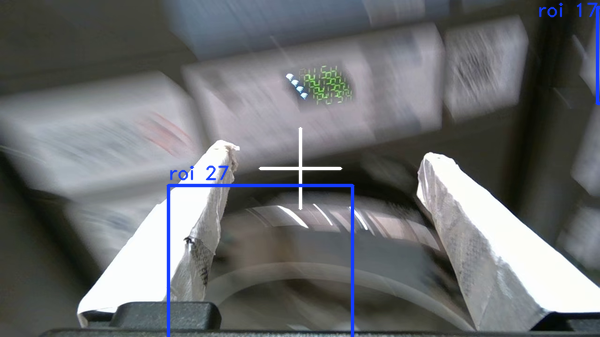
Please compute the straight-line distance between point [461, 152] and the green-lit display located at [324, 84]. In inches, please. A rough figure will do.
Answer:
I'd say 9 in.
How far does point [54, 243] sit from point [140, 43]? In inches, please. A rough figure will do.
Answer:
Approximately 10 in.
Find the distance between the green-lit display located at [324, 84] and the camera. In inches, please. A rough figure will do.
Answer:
About 13 in from the camera.
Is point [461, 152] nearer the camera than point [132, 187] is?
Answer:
no
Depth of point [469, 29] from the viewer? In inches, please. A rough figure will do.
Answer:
Close to 14 in.
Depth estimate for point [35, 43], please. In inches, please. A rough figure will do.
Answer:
I'd estimate 10 in.
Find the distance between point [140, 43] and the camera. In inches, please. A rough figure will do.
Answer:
Roughly 11 in from the viewpoint.
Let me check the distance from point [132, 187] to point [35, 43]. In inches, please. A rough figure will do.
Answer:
It comes to 6 in.
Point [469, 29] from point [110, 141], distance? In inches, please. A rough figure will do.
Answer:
That's roughly 17 in.
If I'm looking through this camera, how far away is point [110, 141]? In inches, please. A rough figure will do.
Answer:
That's 12 in.
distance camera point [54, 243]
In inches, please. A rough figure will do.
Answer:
About 13 in.
